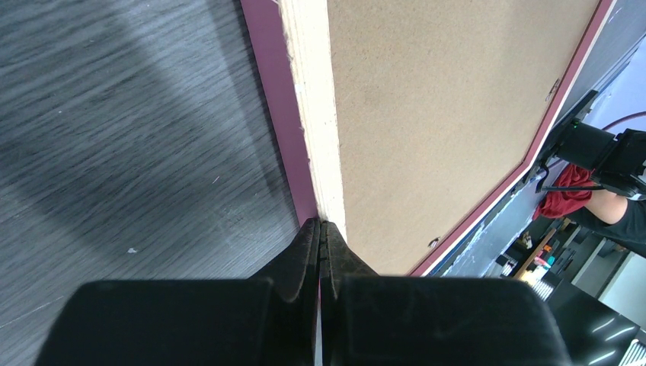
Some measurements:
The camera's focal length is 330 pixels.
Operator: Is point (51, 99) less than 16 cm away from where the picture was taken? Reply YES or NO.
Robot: YES
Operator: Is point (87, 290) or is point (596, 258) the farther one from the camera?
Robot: point (596, 258)
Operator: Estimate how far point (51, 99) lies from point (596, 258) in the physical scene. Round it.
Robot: 449 cm
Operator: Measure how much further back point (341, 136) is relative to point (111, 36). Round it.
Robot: 7 cm
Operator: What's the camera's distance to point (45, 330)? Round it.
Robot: 10 cm
